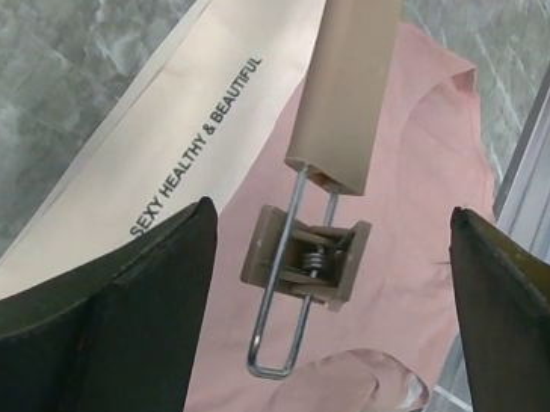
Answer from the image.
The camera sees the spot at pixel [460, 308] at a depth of 13.1 centimeters.
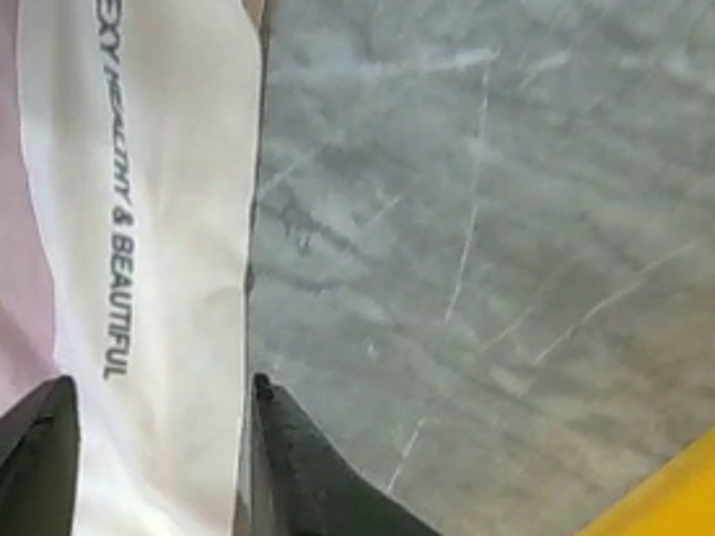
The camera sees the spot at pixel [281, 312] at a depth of 28.0 centimeters.
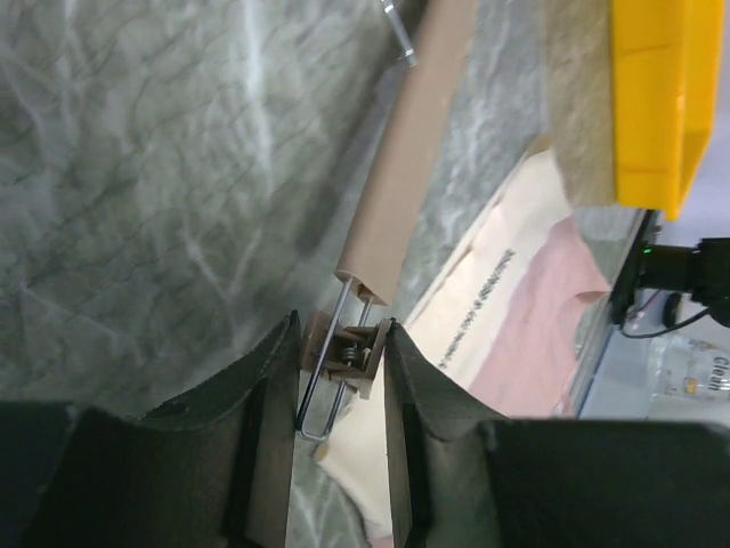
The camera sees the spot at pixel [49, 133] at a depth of 11.6 centimeters.
